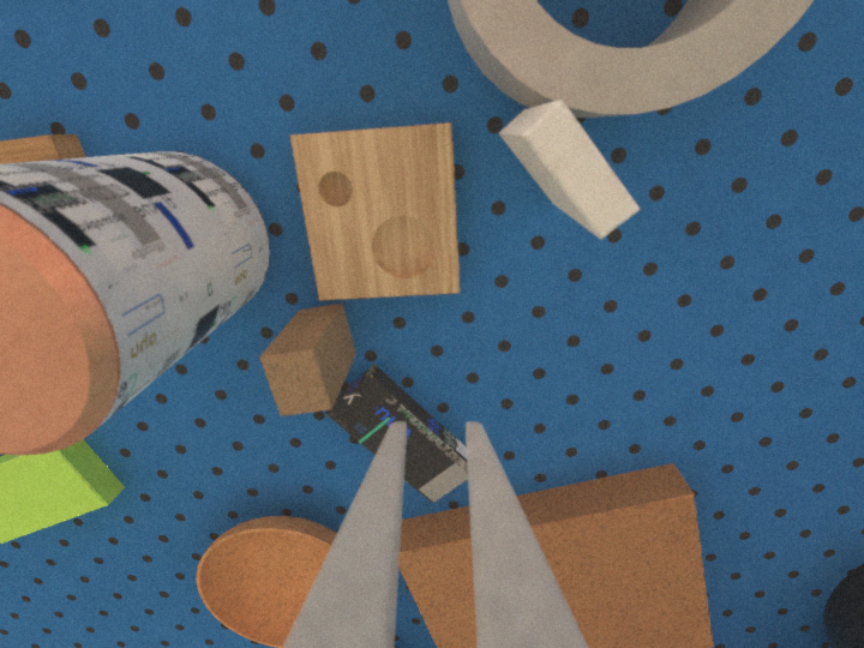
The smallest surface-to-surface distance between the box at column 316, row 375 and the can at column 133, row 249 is 20 mm.
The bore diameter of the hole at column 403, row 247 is 27 mm.
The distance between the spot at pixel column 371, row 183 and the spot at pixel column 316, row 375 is 80 mm.
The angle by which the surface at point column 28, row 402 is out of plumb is 90 degrees.
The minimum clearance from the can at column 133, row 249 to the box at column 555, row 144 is 106 mm.
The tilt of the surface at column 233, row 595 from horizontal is 52 degrees.
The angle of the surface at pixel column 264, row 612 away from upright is 42 degrees.
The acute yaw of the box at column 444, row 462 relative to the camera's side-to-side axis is 46 degrees.
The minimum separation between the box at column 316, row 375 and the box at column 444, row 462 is 10 mm.
